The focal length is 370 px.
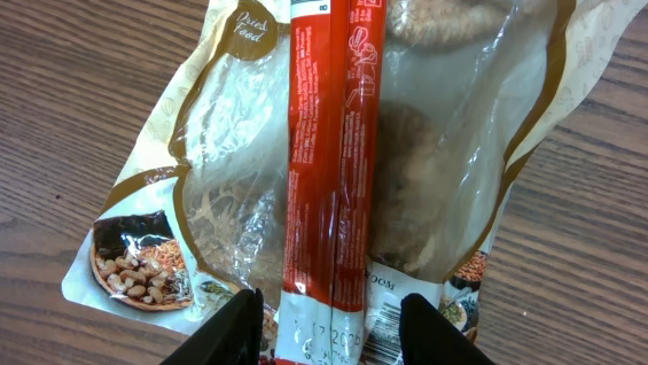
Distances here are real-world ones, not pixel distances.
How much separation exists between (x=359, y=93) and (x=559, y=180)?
79 mm

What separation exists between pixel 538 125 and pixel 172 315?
0.145 meters

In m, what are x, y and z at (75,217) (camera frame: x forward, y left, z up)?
(0.183, 0.121, -0.017)

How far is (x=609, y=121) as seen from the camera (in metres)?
0.119

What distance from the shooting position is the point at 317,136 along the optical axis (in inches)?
4.23

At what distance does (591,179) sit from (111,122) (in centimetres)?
19.4

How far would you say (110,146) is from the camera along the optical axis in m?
0.171

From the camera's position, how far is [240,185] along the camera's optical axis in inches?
5.05

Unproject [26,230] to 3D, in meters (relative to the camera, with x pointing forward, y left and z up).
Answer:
(0.192, 0.151, -0.024)

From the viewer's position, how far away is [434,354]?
66 mm

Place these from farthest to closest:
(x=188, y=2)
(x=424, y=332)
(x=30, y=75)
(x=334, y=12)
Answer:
(x=30, y=75)
(x=188, y=2)
(x=334, y=12)
(x=424, y=332)

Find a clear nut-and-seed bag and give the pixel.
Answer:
[217,233]

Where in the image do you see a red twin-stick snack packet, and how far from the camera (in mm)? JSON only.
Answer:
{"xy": [327, 141], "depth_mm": 106}

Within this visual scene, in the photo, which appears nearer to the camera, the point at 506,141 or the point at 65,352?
the point at 506,141

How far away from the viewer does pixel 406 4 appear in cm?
10.5

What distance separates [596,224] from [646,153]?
28 mm

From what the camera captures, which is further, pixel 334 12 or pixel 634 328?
pixel 634 328

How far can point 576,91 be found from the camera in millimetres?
113

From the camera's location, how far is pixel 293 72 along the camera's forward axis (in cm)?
11.1
